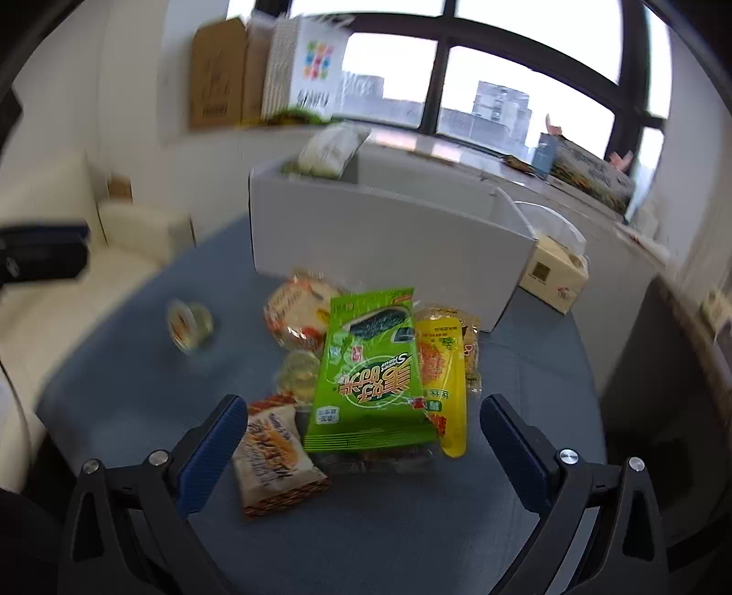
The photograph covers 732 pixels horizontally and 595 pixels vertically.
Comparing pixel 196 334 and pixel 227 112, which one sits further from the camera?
pixel 227 112

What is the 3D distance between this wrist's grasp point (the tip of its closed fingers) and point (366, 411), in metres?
0.037

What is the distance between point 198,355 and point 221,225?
0.614 m

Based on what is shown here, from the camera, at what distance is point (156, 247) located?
0.713 m

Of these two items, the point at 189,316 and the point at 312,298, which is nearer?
the point at 189,316

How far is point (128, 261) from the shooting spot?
0.731 m

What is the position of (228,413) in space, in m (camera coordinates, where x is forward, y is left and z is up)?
(0.092, 0.049, -0.036)

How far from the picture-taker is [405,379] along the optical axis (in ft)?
0.561

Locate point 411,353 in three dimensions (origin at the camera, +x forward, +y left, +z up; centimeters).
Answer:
(18.5, -3.4, -2.4)

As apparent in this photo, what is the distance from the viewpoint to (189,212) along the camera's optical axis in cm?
71.0

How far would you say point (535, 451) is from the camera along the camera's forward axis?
6.6cm

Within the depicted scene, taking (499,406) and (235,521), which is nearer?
(499,406)

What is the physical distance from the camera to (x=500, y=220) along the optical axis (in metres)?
0.337

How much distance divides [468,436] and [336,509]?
0.383 feet

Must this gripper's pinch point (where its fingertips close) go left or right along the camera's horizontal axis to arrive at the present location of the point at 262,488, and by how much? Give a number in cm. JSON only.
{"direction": "left", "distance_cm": 6.0}

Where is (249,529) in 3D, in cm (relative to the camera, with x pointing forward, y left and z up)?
(13.0, 7.1, -13.4)

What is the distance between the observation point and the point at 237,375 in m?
0.216

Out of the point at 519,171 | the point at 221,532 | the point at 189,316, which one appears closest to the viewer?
the point at 221,532

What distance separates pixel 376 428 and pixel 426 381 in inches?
2.42

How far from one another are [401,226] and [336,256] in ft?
0.246

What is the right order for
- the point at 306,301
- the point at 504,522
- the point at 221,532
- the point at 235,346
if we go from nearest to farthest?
the point at 221,532 → the point at 504,522 → the point at 235,346 → the point at 306,301

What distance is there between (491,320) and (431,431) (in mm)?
178

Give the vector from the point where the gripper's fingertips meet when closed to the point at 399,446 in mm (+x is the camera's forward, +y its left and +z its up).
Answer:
(18, -21, -37)

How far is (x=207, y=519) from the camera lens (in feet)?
0.418

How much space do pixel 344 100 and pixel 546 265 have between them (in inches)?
39.81

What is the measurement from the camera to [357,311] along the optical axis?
23.2 centimetres

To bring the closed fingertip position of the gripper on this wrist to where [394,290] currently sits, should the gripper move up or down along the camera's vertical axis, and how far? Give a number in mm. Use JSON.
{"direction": "up", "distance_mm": 59}
